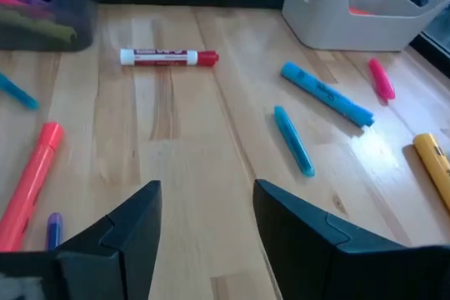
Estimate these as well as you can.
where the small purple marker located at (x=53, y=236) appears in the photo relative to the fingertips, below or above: below
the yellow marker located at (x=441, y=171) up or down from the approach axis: down
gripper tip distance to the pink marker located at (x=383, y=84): 36 cm
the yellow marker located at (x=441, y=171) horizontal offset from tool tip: right: 24 cm
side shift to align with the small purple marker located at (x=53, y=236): left: 11 cm
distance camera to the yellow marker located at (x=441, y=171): 26 cm
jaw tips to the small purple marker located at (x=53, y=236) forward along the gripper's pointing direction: 6 cm
